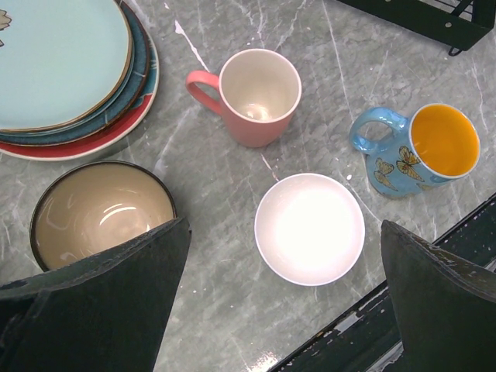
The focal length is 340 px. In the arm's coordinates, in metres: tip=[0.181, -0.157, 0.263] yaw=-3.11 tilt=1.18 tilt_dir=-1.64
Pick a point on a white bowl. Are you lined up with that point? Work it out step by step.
White bowl: pixel (310, 218)
Where the gripper would land if lowered straight down: (240, 261)
Gap right in the picture ~ 0.074 m
Gap up in the picture ~ 0.048 m
Picture right, in the arm's axes = (cos(yaw), sin(yaw)) = (cos(-3.11), sin(-3.11)) = (-1.000, -0.032)
Picture up, in the arm's axes = (-sin(yaw), cos(yaw)) = (0.032, -1.000)
Move = gap right * picture right + gap up * picture up = 0.074 * (-1.000, -0.032) + 0.048 * (0.032, -1.000) = (-0.072, -0.050) m
New position = tip + move = (0.181, -0.157) + (-0.072, -0.050) = (0.109, -0.207) m
Distance to move = sqrt((-0.072)**2 + (-0.050)**2) = 0.088 m
Lined up (within 0.02 m)? 0.088 >= 0.02, so no
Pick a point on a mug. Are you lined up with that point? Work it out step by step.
Mug: pixel (442, 131)
Where the gripper would land if lowered straight down: (240, 261)
Gap right in the picture ~ 0.215 m
Gap up in the picture ~ 0.147 m
Picture right, in the arm's axes = (cos(yaw), sin(yaw)) = (cos(-3.11), sin(-3.11)) = (-1.000, -0.032)
Picture up, in the arm's axes = (-sin(yaw), cos(yaw)) = (0.032, -1.000)
Move = gap right * picture right + gap up * picture up = 0.215 * (-1.000, -0.032) + 0.147 * (0.032, -1.000) = (-0.210, -0.154) m
New position = tip + move = (0.181, -0.157) + (-0.210, -0.154) = (-0.029, -0.311) m
Distance to move = sqrt((-0.210)**2 + (-0.154)**2) = 0.260 m
Lined up (within 0.02 m)? 0.260 >= 0.02, so no
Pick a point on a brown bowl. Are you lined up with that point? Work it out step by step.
Brown bowl: pixel (107, 201)
Where the gripper would land if lowered straight down: (240, 261)
Gap right in the picture ~ -0.142 m
Gap up in the picture ~ 0.055 m
Picture right, in the arm's axes = (cos(yaw), sin(yaw)) = (cos(-3.11), sin(-3.11)) = (-1.000, -0.032)
Picture up, in the arm's axes = (-sin(yaw), cos(yaw)) = (0.032, -1.000)
Move = gap right * picture right + gap up * picture up = -0.142 * (-1.000, -0.032) + 0.055 * (0.032, -1.000) = (0.144, -0.050) m
New position = tip + move = (0.181, -0.157) + (0.144, -0.050) = (0.325, -0.207) m
Distance to move = sqrt(0.144**2 + (-0.050)**2) = 0.152 m
Lined up (within 0.02 m)? 0.152 >= 0.02, so no
